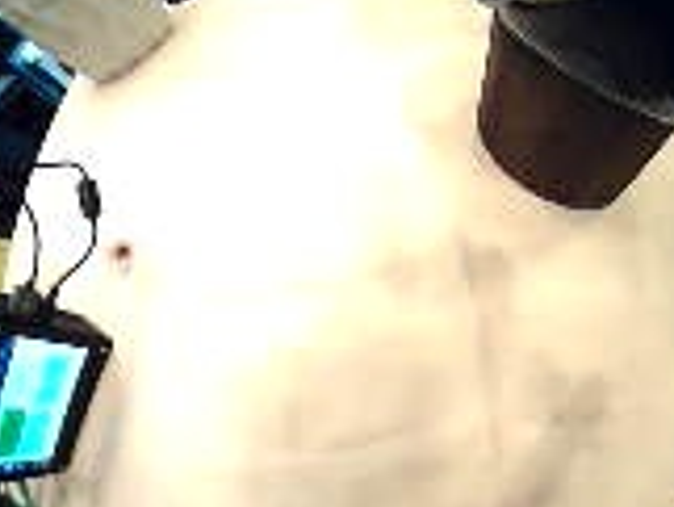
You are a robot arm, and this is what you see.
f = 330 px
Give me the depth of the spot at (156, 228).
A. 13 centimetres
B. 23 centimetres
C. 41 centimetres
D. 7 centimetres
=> B
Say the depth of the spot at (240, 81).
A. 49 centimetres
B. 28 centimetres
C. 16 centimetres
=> B
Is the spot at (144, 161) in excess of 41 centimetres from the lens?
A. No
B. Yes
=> A
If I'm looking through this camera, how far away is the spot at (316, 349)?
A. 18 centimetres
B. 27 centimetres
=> A
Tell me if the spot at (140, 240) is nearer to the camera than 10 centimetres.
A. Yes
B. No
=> B
